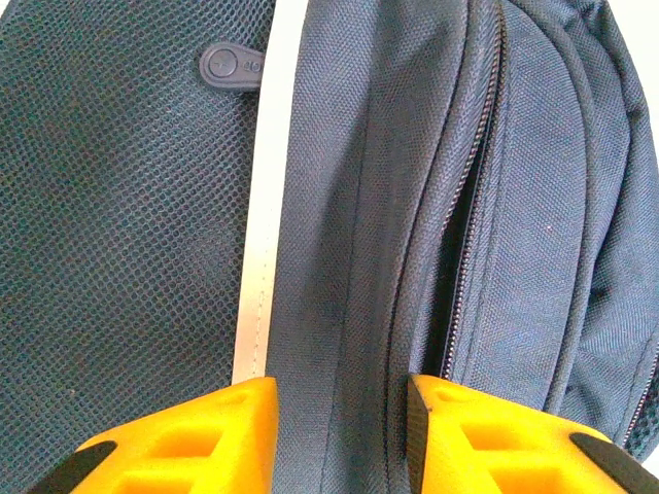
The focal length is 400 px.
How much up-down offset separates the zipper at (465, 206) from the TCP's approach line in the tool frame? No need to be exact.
4 cm up
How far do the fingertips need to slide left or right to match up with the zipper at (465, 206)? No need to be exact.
3 cm right
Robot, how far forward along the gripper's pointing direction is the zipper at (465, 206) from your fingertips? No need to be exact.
~3 cm
